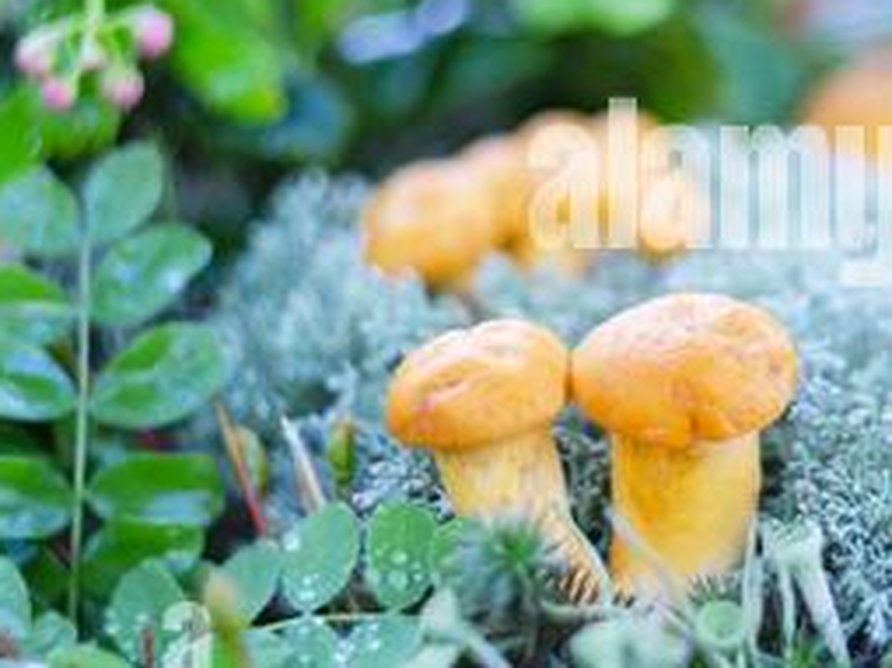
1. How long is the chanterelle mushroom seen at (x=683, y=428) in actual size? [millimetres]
About 38 millimetres, I think.
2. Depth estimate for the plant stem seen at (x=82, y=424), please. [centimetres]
It's roughly 38 centimetres from the lens.
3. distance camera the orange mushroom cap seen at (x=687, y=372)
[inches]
14 inches from the camera.
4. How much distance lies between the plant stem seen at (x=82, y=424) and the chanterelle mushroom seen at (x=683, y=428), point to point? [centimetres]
Around 9 centimetres.
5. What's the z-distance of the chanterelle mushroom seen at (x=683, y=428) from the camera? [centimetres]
The camera is 35 centimetres from the chanterelle mushroom seen at (x=683, y=428).
